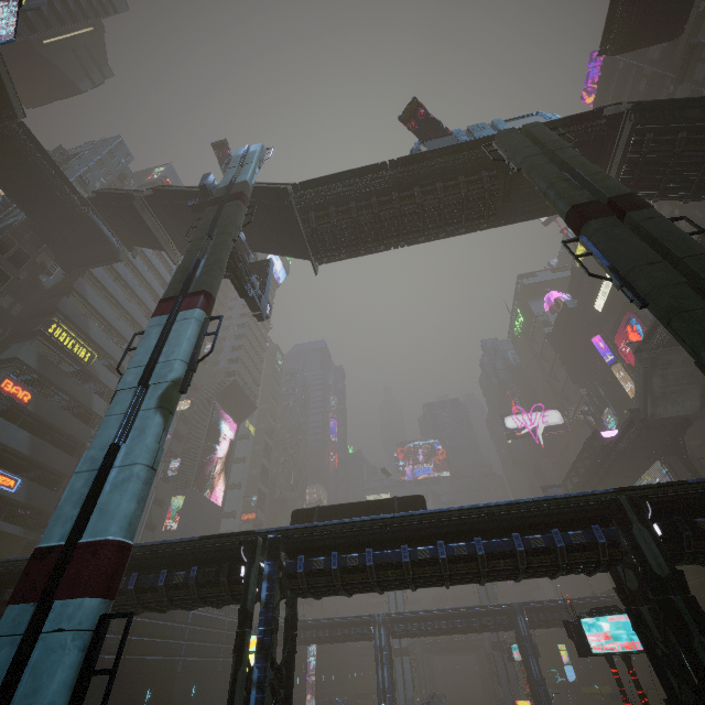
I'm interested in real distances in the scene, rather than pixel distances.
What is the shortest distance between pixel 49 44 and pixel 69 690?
215 ft

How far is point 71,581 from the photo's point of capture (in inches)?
294

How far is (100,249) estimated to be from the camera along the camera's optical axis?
32.5 metres

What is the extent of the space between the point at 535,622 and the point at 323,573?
106 feet

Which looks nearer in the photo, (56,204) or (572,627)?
(572,627)

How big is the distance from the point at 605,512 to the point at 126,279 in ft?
155

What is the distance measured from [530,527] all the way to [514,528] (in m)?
0.54

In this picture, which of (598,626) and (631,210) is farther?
(598,626)

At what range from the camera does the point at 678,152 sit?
18.0m

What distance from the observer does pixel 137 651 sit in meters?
22.5

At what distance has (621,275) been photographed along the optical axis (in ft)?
32.4

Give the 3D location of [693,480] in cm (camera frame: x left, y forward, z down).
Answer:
(-1154, 1193, 434)

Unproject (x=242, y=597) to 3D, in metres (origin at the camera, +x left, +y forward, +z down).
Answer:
(4.12, 13.24, 9.21)

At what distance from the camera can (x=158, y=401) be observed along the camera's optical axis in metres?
10.5

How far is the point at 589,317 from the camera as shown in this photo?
5559cm

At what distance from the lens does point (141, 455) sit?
928 centimetres

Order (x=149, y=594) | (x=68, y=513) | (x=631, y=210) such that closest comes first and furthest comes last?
(x=68, y=513) < (x=631, y=210) < (x=149, y=594)

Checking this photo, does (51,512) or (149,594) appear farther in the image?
(51,512)

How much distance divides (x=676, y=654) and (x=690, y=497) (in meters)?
4.77

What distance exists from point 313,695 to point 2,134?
69.9m

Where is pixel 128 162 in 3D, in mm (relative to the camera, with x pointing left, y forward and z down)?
(29790, 46844, -25252)

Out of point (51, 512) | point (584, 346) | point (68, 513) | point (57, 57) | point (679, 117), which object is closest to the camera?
point (68, 513)

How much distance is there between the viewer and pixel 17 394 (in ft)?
88.8
